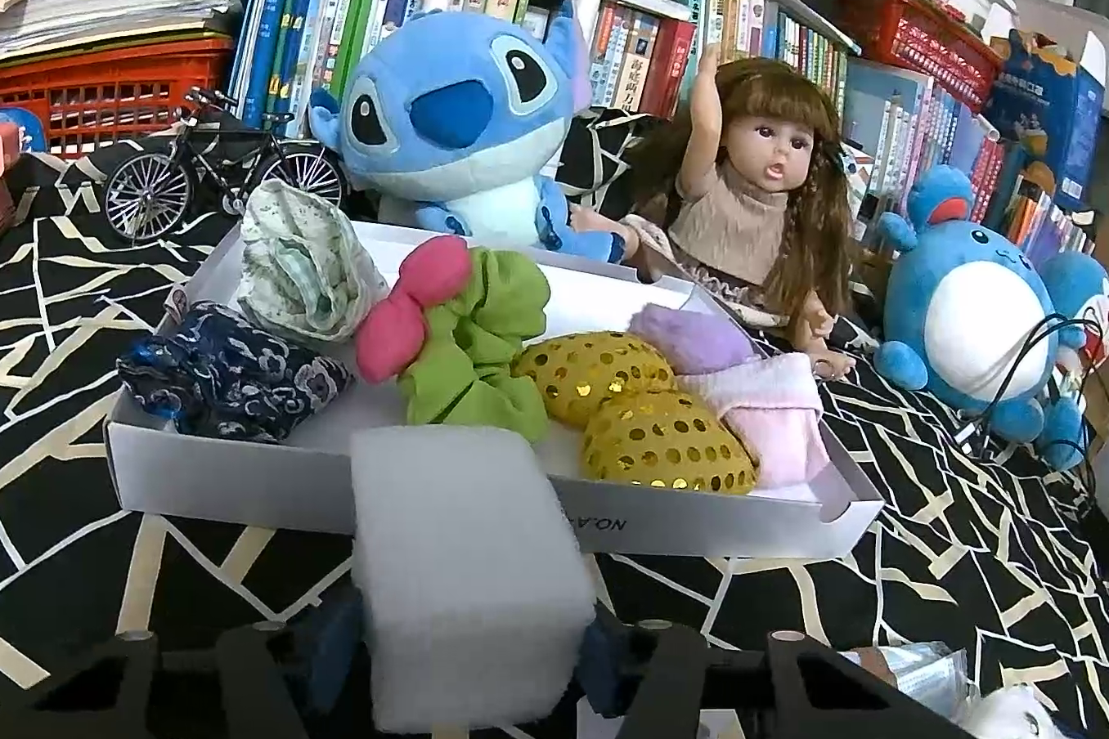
[request] Quick check: how far is the white foam block near <467, 564> from the dark blue cloth near <217, 376> in m? Leave out the unit.
[reply] 0.114
[request] Quick check: width of the white foam block in m? Leave out the unit.
[reply] 0.047
[request] ok so the white box and the blue Stitch plush near <449, 121>, which one is further away from the camera in this shot
[reply] blue Stitch plush
[request] How long is the white foam block at its longest point in m? Leave out the unit.
[reply] 0.075
